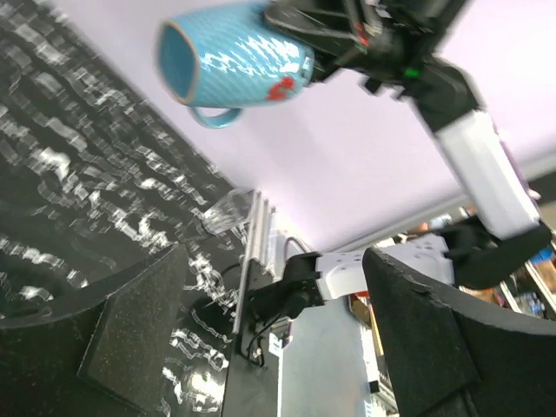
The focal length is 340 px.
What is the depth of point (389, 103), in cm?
67.8
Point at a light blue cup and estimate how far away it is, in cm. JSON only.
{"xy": [221, 58], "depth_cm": 22.5}
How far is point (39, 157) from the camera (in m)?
0.404
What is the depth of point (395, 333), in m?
0.111
